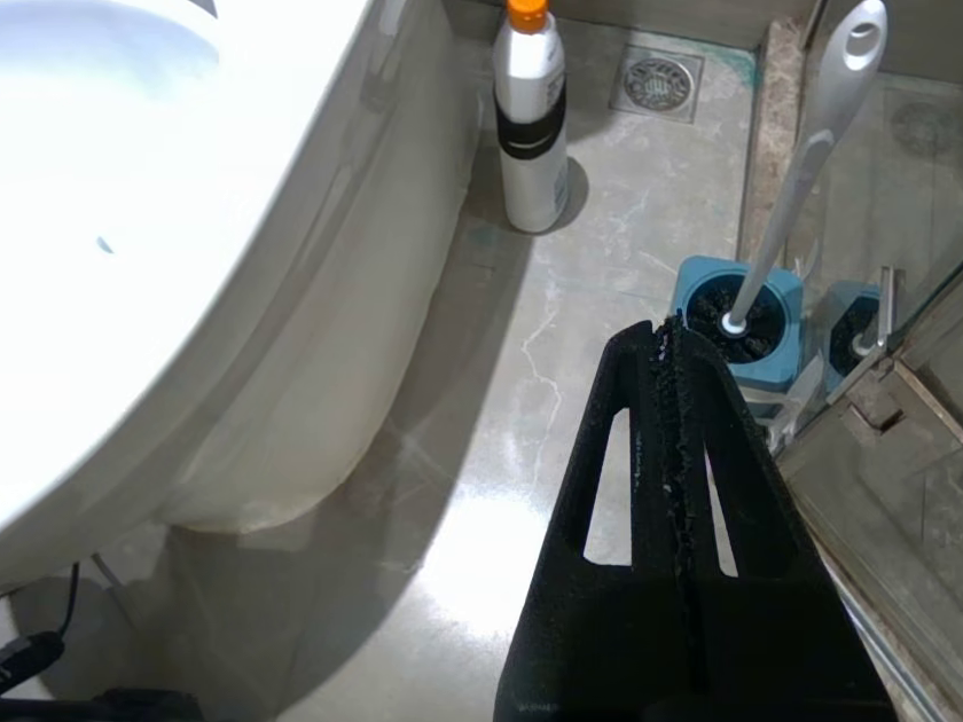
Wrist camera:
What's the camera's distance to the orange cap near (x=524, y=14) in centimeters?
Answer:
approx. 57.5 centimeters
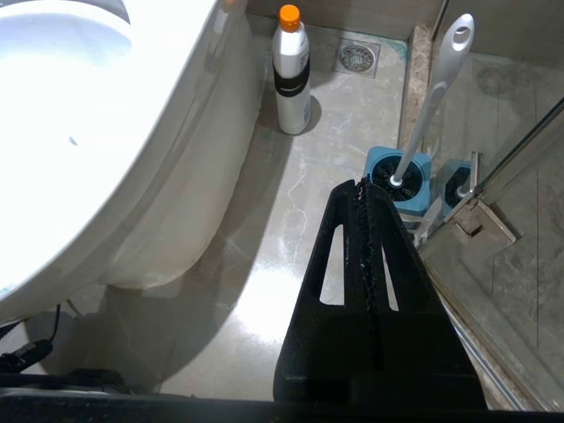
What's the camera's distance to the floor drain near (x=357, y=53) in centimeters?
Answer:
approx. 91.8 centimeters
